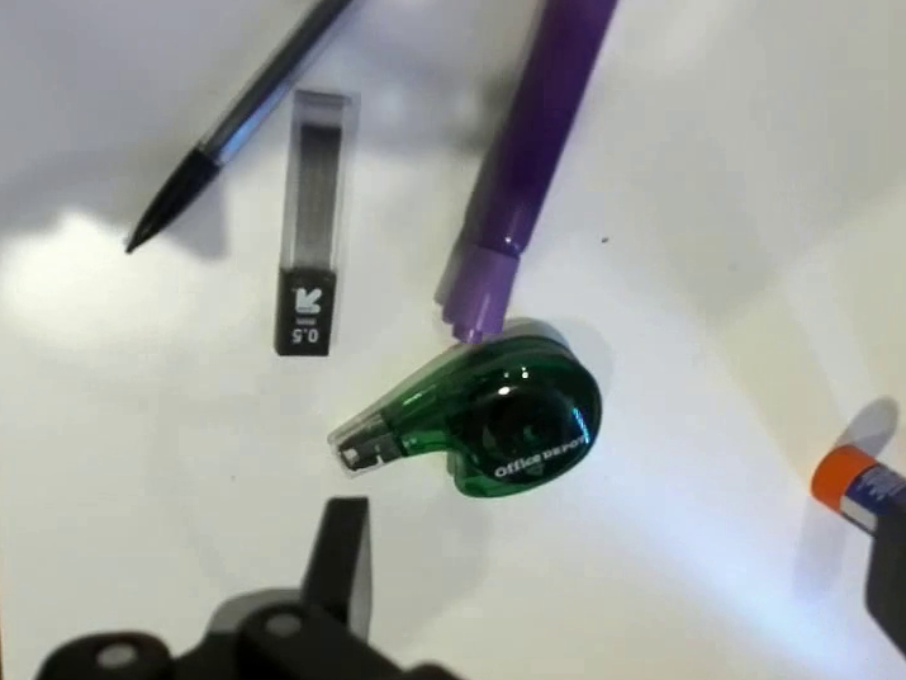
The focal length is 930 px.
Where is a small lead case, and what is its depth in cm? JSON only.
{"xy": [309, 223], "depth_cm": 25.3}
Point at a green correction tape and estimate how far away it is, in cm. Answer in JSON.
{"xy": [518, 414], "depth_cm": 29.6}
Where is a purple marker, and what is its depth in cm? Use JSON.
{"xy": [537, 135], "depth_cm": 25.8}
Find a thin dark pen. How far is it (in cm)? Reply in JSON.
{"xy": [252, 109], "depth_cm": 23.1}
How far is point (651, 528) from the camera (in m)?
0.373
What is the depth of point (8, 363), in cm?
23.8
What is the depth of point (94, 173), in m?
0.227
